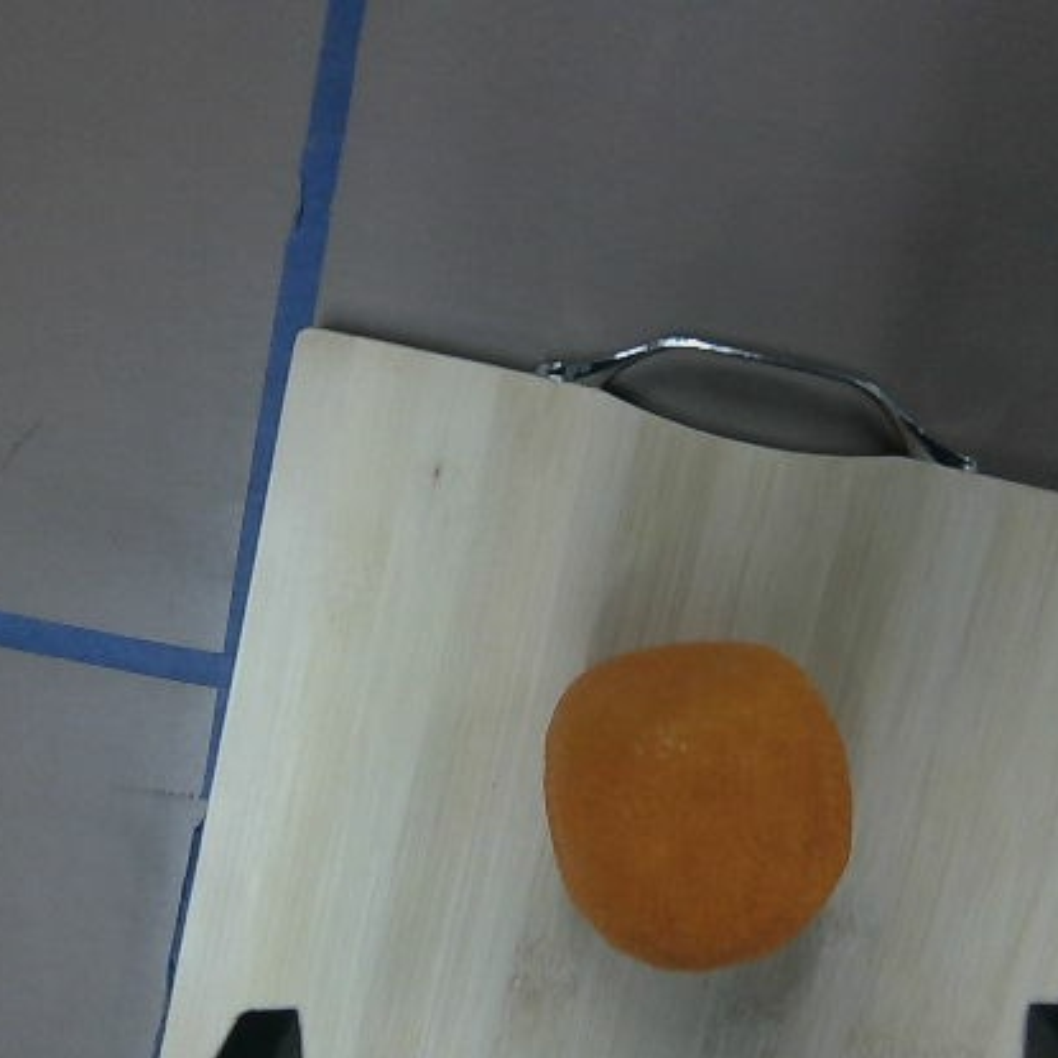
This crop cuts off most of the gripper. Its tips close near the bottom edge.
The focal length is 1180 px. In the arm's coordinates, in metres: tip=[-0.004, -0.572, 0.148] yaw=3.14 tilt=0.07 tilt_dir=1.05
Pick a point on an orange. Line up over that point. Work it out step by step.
Orange: pixel (697, 791)
Going straight down, the gripper lands at: (635, 843)
Gap right in the picture ≈ 0.013 m
Gap up in the picture ≈ 0.010 m
Picture right, in the arm's axes = (cos(yaw), sin(yaw)) = (cos(3.14), sin(3.14)) = (-1.000, 0.002)
Picture up, in the arm's axes = (-sin(yaw), cos(yaw)) = (-0.002, -1.000)
Move = gap right * picture right + gap up * picture up = 0.013 * (-1.000, 0.002) + 0.010 * (-0.002, -1.000) = (-0.013, -0.010) m
Target = tip + move = (-0.004, -0.572) + (-0.013, -0.010) = (-0.017, -0.582) m
Length of the move = sqrt((-0.013)^2 + (-0.010)^2) = 0.016 m
Lined up before moving (within 0.02 m)? 0.016 < 0.02, so yes
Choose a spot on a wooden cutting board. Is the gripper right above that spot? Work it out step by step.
Wooden cutting board: pixel (483, 529)
Going straight down, the gripper lands at: (635, 843)
Gap right in the picture ≈ -0.035 m
Gap up in the picture ≈ 0.058 m
Picture right, in the arm's axes = (cos(yaw), sin(yaw)) = (cos(3.14), sin(3.14)) = (-1.000, 0.002)
Picture up, in the arm's axes = (-sin(yaw), cos(yaw)) = (-0.002, -1.000)
Move = gap right * picture right + gap up * picture up = -0.035 * (-1.000, 0.002) + 0.058 * (-0.002, -1.000) = (0.035, -0.058) m
Target = tip + move = (-0.004, -0.572) + (0.035, -0.058) = (0.031, -0.630) m
Length of the move = sqrt(0.035^2 + (-0.058)^2) = 0.068 m
Lined up (within 0.02 m)? 0.068 >= 0.02, so no
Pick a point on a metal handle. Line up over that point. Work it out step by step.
Metal handle: pixel (595, 370)
Going straight down, the gripper lands at: (635, 843)
Gap right in the picture ≈ -0.007 m
Gap up in the picture ≈ 0.095 m
Picture right, in the arm's axes = (cos(yaw), sin(yaw)) = (cos(3.14), sin(3.14)) = (-1.000, 0.002)
Picture up, in the arm's axes = (-sin(yaw), cos(yaw)) = (-0.002, -1.000)
Move = gap right * picture right + gap up * picture up = -0.007 * (-1.000, 0.002) + 0.095 * (-0.002, -1.000) = (0.007, -0.095) m
Target = tip + move = (-0.004, -0.572) + (0.007, -0.095) = (0.003, -0.667) m
Length of the move = sqrt(0.007^2 + (-0.095)^2) = 0.095 m
Lined up before moving (within 0.02 m)? 0.095 >= 0.02, so no
